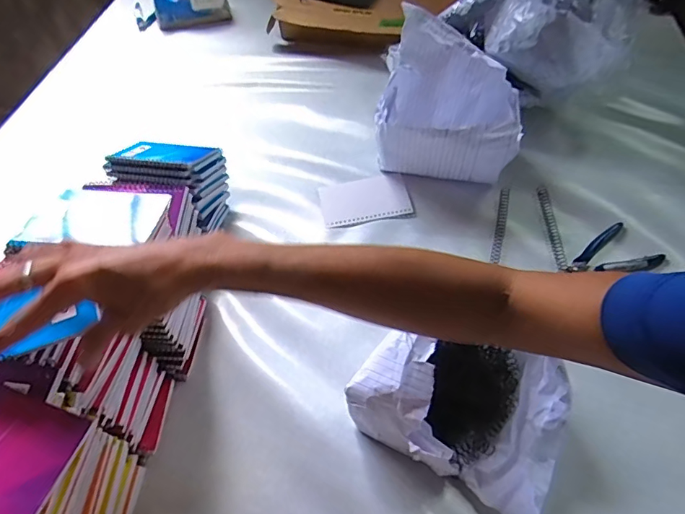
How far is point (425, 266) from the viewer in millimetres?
332

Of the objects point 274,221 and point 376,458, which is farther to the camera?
point 274,221

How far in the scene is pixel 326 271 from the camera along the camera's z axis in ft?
1.052

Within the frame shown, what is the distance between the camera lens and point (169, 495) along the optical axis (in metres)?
0.455

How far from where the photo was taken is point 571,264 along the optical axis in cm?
61.9

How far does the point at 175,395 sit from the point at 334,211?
362 mm

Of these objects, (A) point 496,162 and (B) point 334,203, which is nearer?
(A) point 496,162

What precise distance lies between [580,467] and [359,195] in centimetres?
44.8

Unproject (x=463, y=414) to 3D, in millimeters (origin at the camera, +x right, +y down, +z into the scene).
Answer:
(125, 165, 482)

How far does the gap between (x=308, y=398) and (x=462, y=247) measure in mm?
319

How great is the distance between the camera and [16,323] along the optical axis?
0.281 meters

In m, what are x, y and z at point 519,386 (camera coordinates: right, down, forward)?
(0.187, 0.138, 0.493)

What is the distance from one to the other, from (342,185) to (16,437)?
0.532 metres

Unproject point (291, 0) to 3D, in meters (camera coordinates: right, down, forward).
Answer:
(-0.107, -0.536, 0.994)

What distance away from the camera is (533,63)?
0.719 m

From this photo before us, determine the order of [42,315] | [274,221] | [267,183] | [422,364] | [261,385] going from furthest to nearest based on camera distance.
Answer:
[267,183]
[274,221]
[261,385]
[422,364]
[42,315]

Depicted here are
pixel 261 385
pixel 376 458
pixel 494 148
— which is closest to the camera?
pixel 376 458

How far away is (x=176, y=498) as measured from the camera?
1.488ft

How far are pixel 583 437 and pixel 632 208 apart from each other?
0.377 meters

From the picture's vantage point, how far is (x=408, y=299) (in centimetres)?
33.2

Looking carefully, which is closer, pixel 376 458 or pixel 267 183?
pixel 376 458

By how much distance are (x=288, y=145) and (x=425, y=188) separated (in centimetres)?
25.4

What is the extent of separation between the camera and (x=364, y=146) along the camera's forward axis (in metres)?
0.754
